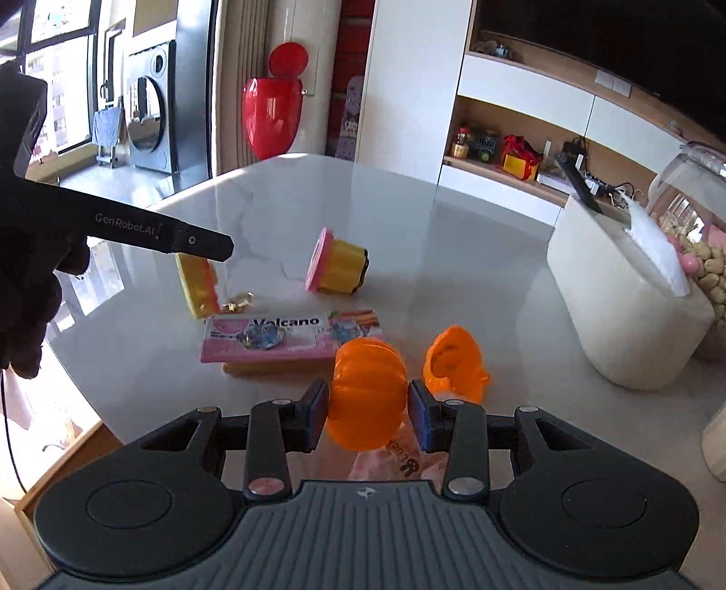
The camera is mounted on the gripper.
farther from lens, pixel <149, 102> or pixel <611, 165>:
Pixel <149, 102>
pixel <382, 243> z distance from camera:
369 millimetres
pixel <382, 243>–pixel <611, 165> distance:
1530 millimetres
pixel <207, 183> z-depth:
463 millimetres
depth to pixel <240, 108>:
1292 millimetres
spatial distance pixel <238, 214> to pixel <323, 335>:
253 millimetres
distance camera to pixel <323, 335>:
217 millimetres
